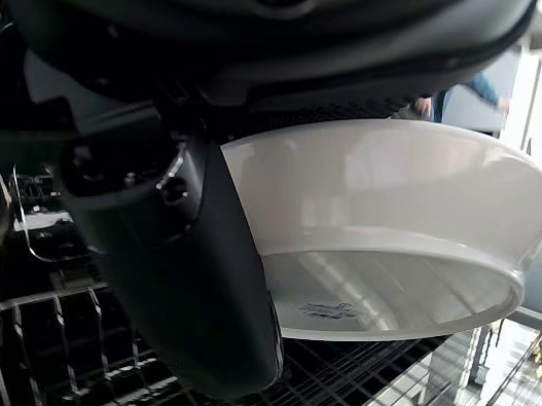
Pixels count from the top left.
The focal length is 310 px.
What is the depth value of the spot at pixel 434,207?
0.084 m.
What distance separates the spot at pixel 319,201 from the spot at pixel 250,301?
0.031 m.
What's the camera's distance to the spot at pixel 250,301?
0.075 m.
Quick one: depth of the spot at pixel 435,225?
0.085 m.
Tell me how much more distant the spot at pixel 435,236 is than the spot at pixel 398,98.
0.022 m.
The spot at pixel 398,98 and the spot at pixel 435,236: distance?
0.043 m.
Determine whether the spot at pixel 242,315 is located at a distance greater than 0.05 m from the camera. (Y/N)
Y.
